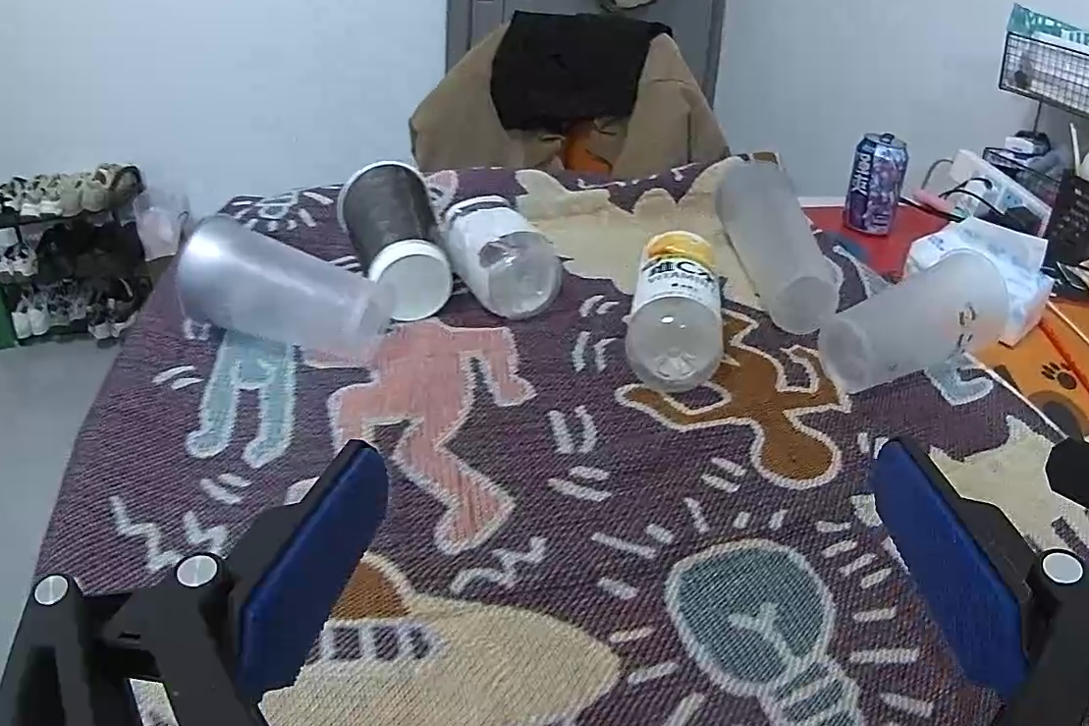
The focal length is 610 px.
Does moving the frosted cup at x=918, y=326 to the image centre require decreasing its x-coordinate?
Options: no | yes
yes
Suppose a cable pulls the yellow-capped bottle at x=677, y=313 and the coat toward the lens at the same speed. Does the yellow-capped bottle at x=677, y=313 arrive first?
Options: yes | no
yes
For the frosted cup at x=918, y=326 to be deleted by the crop, which half of the frame should be trimmed off, right or left?
Options: right | left
right
A laser rangefinder at the camera fires one pulse that strikes both the dark cup at x=392, y=233 and the coat. Does the reflection off the dark cup at x=392, y=233 come back earlier?
Options: no | yes
yes
Sweeping your eyes across the image from left to right, which do you reach first, the yellow-capped bottle at x=677, y=313 or the dark cup at x=392, y=233?
Options: the dark cup | the yellow-capped bottle
the dark cup
